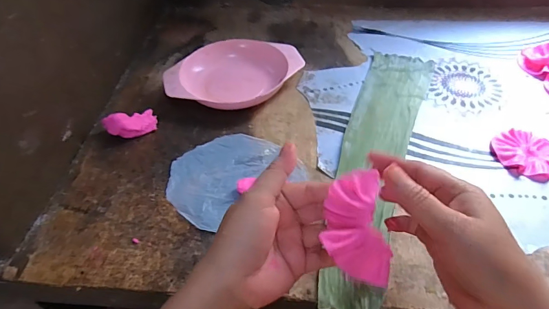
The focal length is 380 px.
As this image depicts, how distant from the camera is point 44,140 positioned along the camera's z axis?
0.41m

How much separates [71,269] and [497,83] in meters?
0.56

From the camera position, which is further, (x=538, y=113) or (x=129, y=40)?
(x=129, y=40)

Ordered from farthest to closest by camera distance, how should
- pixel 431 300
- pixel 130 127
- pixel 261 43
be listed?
1. pixel 261 43
2. pixel 130 127
3. pixel 431 300

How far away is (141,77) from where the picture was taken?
0.56 meters

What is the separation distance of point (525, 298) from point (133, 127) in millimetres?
420

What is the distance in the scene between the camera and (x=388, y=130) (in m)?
0.46

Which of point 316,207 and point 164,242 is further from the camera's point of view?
point 164,242

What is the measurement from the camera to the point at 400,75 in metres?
0.53

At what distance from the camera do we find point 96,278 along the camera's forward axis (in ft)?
1.14

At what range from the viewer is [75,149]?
0.46 meters

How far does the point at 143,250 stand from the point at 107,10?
1.115ft

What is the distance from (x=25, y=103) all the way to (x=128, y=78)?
0.20 meters

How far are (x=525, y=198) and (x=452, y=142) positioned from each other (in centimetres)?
9.5

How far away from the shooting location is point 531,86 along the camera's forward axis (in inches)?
20.03

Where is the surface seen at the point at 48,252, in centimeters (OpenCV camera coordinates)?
(-22.0, 9.5, 36.8)

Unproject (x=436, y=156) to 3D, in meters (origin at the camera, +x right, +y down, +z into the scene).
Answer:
(0.187, 0.002, 0.437)

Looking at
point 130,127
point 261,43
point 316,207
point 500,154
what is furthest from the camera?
point 261,43

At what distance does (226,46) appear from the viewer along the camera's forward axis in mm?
538

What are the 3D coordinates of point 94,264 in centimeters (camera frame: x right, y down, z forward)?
(-17.0, 10.4, 35.8)

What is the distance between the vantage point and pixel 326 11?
2.263 feet

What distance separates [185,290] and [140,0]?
20.42 inches

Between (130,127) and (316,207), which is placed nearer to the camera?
(316,207)
